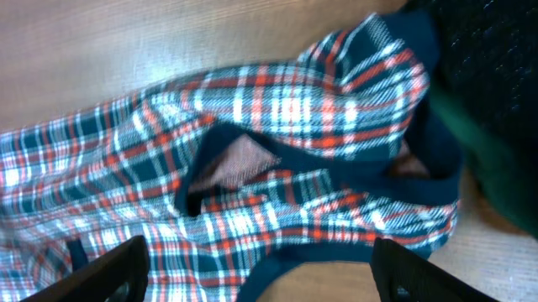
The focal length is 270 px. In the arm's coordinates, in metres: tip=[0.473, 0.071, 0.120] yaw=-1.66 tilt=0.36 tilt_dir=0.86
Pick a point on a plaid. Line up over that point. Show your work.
Plaid: at (68, 152)
Spot straight below the gripper: (310, 168)
Error right in the picture ≈ -0.260 m
Error up in the picture ≈ -0.012 m (as if seen from straight overhead; perspective puts the point's pixel above the landing spot)
Picture right, in the arm's axes = (cos(yaw), sin(yaw)) = (cos(-1.66), sin(-1.66)) = (-0.089, -0.996)
Picture up, in the arm's axes = (-sin(yaw), cos(yaw)) = (0.996, -0.089)
Move = error right × picture right + error up × picture up = -0.260 × (-0.089, -0.996) + (-0.012) × (0.996, -0.089) = (0.011, 0.260) m
Target = tip + move = (0.473, 0.071) + (0.011, 0.260) = (0.484, 0.331) m
Distance to move = √(0.011² + 0.260²) = 0.260 m
Lined up to begin with (within 0.02 m)? 0.260 ≥ 0.02, so no
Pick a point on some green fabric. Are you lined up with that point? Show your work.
Green fabric: at (493, 163)
Spot straight below the gripper: (310, 168)
Error right in the picture ≈ 0.113 m
Error up in the picture ≈ 0.010 m
Picture right, in the arm's axes = (cos(yaw), sin(yaw)) = (cos(-1.66), sin(-1.66)) = (-0.089, -0.996)
Picture up, in the arm's axes = (-sin(yaw), cos(yaw)) = (0.996, -0.089)
Move = error right × picture right + error up × picture up = 0.113 × (-0.089, -0.996) + 0.010 × (0.996, -0.089) = (0.000, -0.113) m
Target = tip + move = (0.473, 0.071) + (0.000, -0.113) = (0.473, -0.042) m
Distance to move = √(0.000² + (-0.113)²) = 0.113 m
Lined up (within 0.02 m)? 0.113 ≥ 0.02, so no
